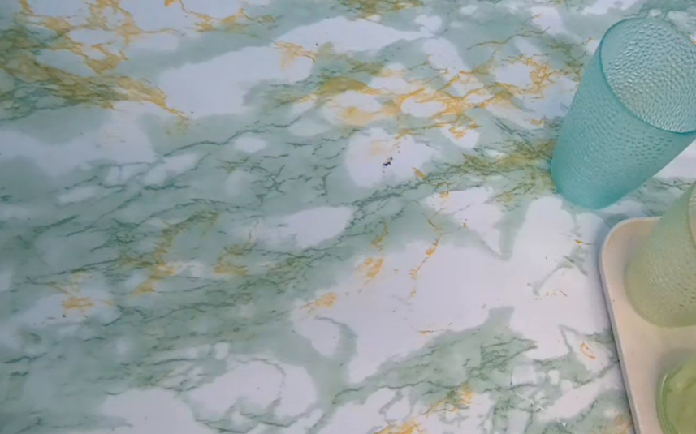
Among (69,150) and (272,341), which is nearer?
(272,341)

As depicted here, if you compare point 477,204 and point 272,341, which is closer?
point 272,341

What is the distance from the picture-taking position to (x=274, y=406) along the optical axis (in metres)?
0.320

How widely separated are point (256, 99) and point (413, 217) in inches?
5.07

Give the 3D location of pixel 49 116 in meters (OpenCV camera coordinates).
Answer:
(-0.163, -0.056, 0.389)

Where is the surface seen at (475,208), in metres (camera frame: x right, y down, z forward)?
(0.088, -0.006, 0.368)

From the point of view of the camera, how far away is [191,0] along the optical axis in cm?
43.0

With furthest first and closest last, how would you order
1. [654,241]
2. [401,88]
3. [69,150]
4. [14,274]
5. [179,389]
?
[401,88] → [69,150] → [14,274] → [179,389] → [654,241]

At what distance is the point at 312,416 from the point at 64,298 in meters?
0.140

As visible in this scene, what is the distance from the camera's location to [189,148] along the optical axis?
38.3cm

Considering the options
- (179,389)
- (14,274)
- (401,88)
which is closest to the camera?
(179,389)

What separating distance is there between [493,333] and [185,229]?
0.624 ft

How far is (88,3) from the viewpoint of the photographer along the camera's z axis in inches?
16.71

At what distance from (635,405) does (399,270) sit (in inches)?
6.59

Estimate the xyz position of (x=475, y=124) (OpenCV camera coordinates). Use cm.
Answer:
(9.5, -6.5, 39.5)

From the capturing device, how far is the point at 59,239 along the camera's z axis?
0.358 m

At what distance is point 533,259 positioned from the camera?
13.86 inches

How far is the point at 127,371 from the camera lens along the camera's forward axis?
32.9cm

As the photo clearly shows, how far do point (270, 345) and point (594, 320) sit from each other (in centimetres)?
19.9

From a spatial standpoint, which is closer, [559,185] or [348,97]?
[559,185]

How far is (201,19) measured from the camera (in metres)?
0.424

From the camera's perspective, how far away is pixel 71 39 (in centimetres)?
41.2

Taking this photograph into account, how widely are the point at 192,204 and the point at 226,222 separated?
2.2 centimetres
